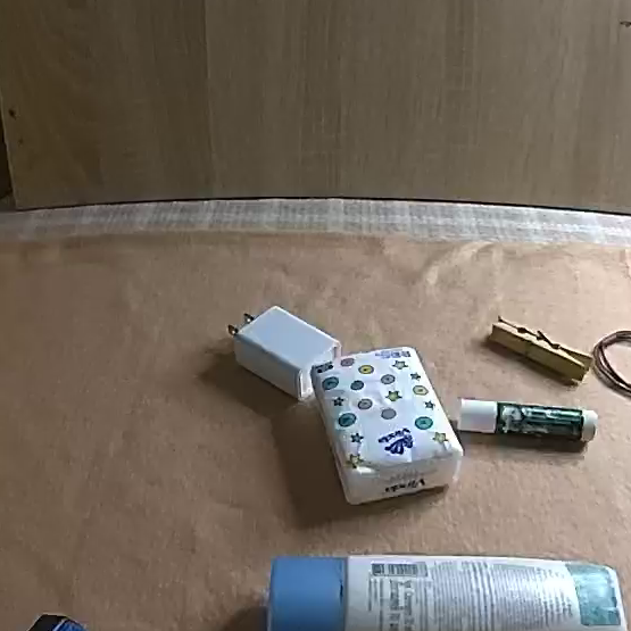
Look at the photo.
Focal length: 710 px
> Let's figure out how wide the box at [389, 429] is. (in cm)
Maybe 6.1 centimeters.
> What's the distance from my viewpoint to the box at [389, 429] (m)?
Looks like 0.357 meters.
